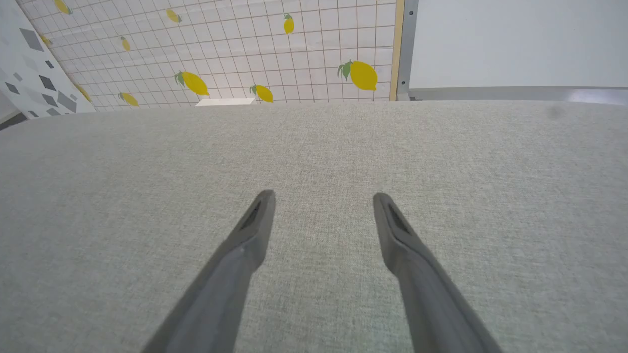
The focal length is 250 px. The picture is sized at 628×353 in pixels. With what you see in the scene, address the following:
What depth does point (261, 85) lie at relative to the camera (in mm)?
808

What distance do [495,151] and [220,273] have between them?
224mm

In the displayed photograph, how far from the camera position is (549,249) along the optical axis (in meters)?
0.134

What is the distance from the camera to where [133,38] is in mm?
780

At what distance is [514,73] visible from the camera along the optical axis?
30.90 inches

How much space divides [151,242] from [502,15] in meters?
0.987

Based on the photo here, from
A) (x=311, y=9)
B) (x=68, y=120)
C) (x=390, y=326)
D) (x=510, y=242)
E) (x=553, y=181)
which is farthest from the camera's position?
(x=311, y=9)

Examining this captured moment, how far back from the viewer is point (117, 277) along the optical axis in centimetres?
14.4

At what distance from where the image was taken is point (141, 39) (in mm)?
779

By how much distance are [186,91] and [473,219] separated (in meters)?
0.978

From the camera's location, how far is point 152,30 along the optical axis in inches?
29.54

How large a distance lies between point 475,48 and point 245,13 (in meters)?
0.709

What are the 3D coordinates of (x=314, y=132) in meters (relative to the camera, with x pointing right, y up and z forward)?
(0.001, 0.044, 0.245)

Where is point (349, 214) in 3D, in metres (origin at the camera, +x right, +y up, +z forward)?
(0.024, -0.025, 0.165)

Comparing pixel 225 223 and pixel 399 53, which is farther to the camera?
pixel 399 53

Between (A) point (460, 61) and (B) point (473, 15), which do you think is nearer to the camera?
(B) point (473, 15)

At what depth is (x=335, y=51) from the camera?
0.689m

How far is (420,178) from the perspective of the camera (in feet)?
0.604

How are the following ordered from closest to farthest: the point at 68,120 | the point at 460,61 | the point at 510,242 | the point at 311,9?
the point at 510,242 < the point at 68,120 < the point at 311,9 < the point at 460,61

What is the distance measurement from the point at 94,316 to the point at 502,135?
32.1cm

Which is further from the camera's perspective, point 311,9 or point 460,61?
point 460,61

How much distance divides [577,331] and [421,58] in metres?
0.883

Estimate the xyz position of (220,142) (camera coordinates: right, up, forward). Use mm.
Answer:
(-92, 34, 247)
